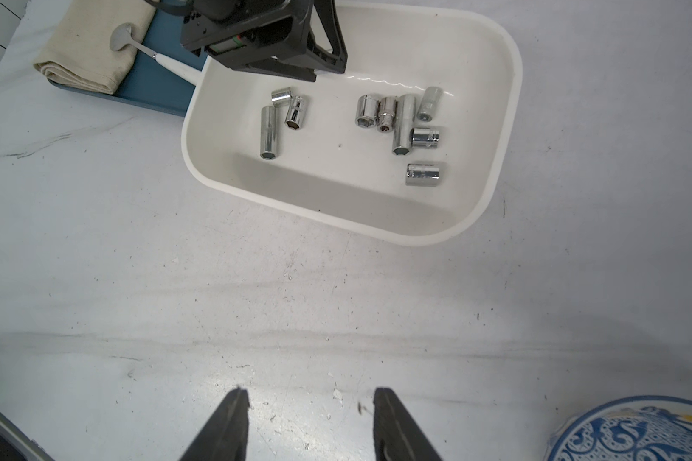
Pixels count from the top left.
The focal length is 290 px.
Tell me the along-axis distance from the gripper's tips to the blue tray at (153, 81).
[A] 15.9 cm
[B] 33.8 cm
Answer: B
Tell me the along-axis distance from the gripper's tips to the patterned plate at (638, 449).
[A] 4.8 cm
[B] 2.8 cm
[C] 13.8 cm
[D] 8.1 cm
Answer: A
Tell me whether the patterned plate at (638, 449) is above or below the gripper axis in the wrist view, and how far.
[A] down 10.5 cm
[B] up 10.5 cm
Answer: A
To point my fingers straight at the blue tray at (153, 81), up or down in my image?
[A] down
[B] up
Answer: B
